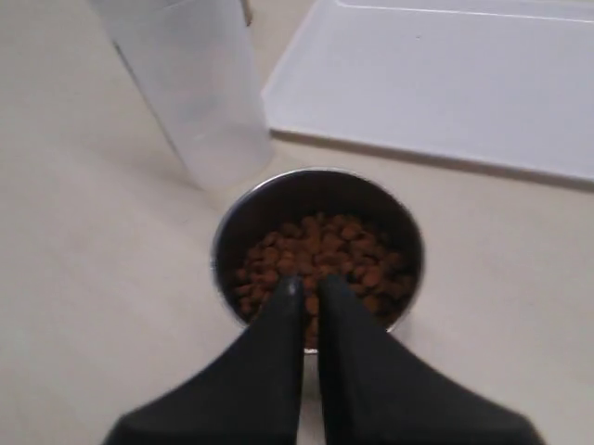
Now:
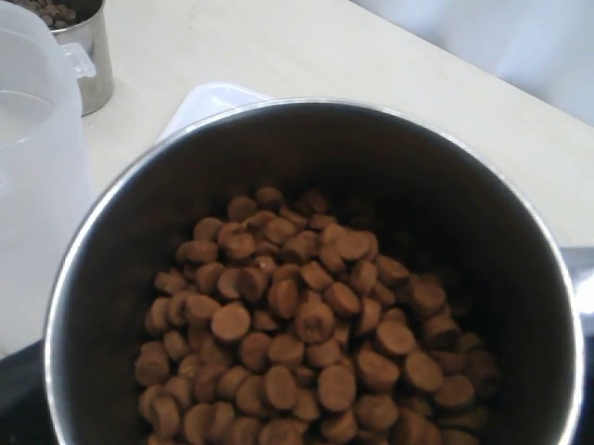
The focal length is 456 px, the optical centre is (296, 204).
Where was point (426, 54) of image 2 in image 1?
out of view
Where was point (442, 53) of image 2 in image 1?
out of view
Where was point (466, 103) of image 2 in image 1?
out of view
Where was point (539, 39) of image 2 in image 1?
out of view
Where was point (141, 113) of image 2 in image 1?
[278, 27]
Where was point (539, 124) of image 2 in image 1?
out of view
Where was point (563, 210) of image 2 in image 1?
out of view
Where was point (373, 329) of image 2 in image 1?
on the gripper
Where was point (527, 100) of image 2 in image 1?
out of view
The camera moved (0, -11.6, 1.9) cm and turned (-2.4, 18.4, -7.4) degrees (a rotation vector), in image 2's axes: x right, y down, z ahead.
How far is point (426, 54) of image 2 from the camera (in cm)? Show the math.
Same point in image 1: out of view, so can't triangulate
Depth by eye ≈ 52.8 cm
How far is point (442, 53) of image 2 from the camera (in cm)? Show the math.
Same point in image 1: out of view, so can't triangulate
Depth by eye ≈ 53.7 cm
